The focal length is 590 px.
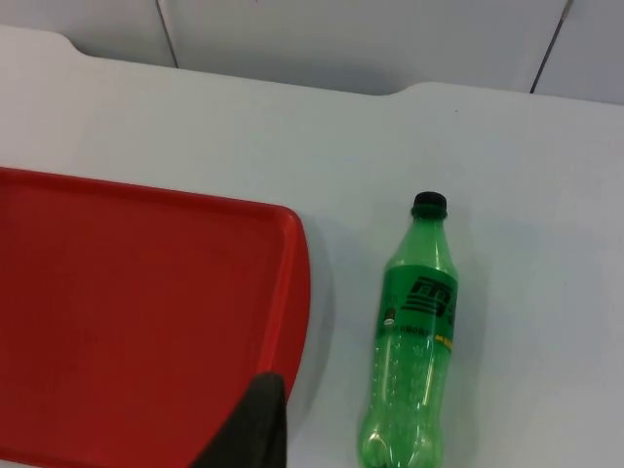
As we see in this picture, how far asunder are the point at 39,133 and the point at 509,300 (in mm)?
495

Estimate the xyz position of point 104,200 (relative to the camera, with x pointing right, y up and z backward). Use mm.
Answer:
(-199, 49, -579)

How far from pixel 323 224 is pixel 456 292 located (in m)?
0.146

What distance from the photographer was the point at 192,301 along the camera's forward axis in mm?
527

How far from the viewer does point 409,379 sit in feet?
1.438

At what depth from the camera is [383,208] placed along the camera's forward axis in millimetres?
569

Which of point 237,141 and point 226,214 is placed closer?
point 226,214

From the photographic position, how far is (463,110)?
0.620 metres

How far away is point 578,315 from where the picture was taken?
0.512 meters

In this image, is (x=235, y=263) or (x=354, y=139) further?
(x=354, y=139)

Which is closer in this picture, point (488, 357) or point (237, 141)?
point (488, 357)

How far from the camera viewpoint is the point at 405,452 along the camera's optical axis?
418mm

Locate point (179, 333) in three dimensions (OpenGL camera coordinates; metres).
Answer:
(-0.113, -0.071, -0.513)

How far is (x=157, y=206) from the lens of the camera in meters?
0.574

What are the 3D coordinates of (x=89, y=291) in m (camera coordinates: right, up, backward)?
(-0.198, -0.036, -0.535)

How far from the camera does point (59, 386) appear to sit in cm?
49.5

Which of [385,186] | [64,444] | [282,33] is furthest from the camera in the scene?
[282,33]

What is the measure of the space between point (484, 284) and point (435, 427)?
150 millimetres

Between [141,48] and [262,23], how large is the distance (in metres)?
0.158

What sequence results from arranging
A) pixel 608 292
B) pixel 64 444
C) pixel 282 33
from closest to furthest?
pixel 64 444 < pixel 608 292 < pixel 282 33

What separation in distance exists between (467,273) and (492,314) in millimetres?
43

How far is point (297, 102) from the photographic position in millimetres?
633

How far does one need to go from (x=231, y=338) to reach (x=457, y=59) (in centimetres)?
35.9
